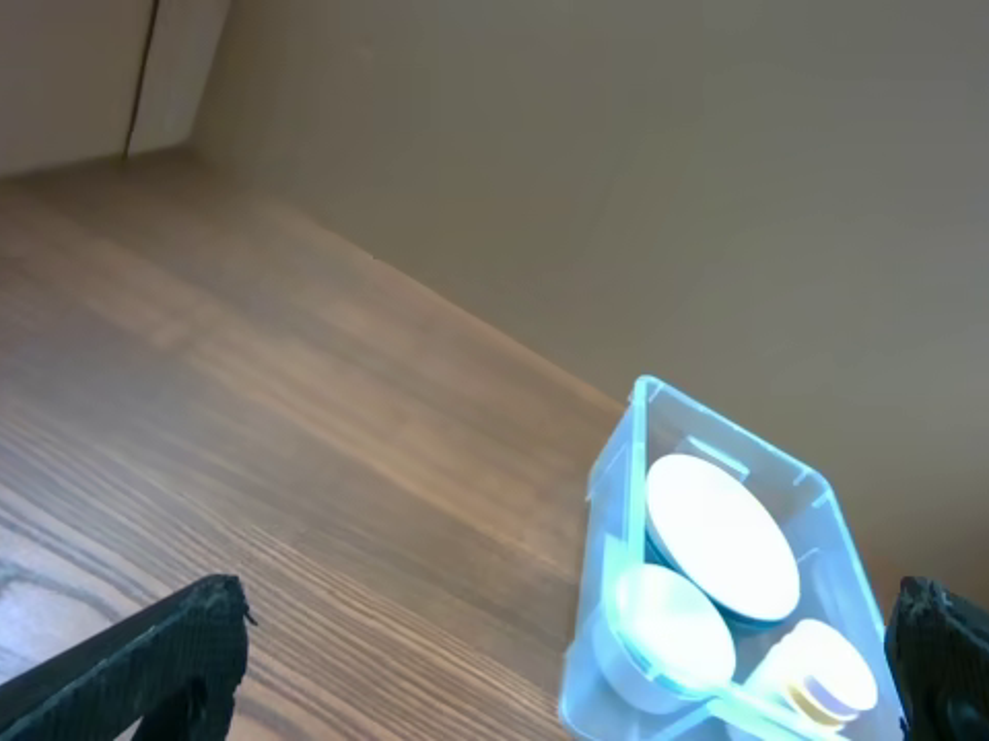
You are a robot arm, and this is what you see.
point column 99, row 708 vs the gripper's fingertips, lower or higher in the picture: lower
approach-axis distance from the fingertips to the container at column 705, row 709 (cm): 25.2
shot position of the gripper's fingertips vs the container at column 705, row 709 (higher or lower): higher
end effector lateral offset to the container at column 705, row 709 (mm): right by 96
